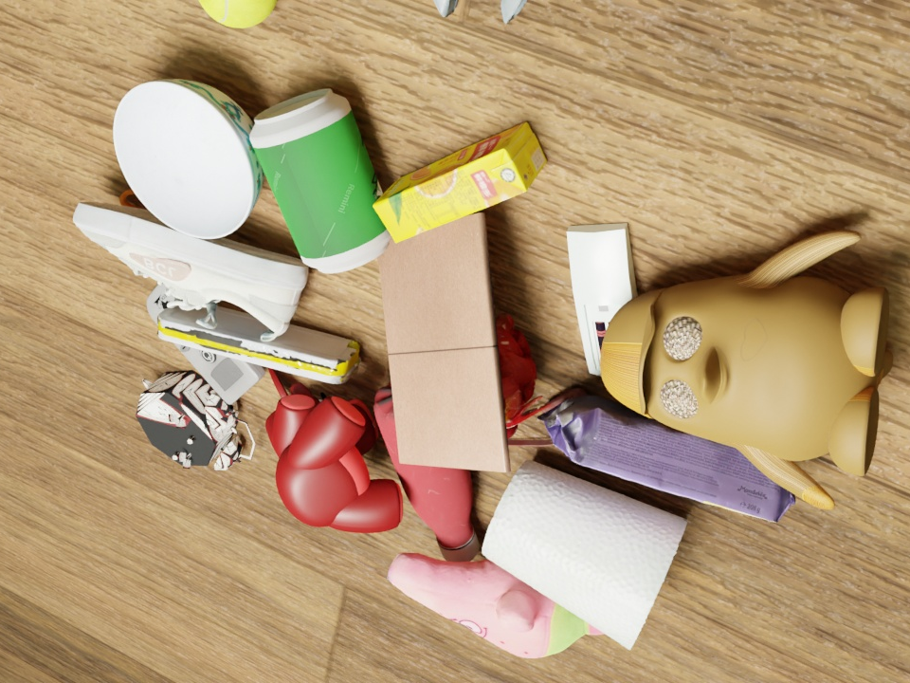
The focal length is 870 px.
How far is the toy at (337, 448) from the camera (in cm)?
90.5
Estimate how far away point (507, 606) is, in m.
0.860
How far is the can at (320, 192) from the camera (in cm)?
74.4
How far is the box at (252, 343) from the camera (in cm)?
88.7
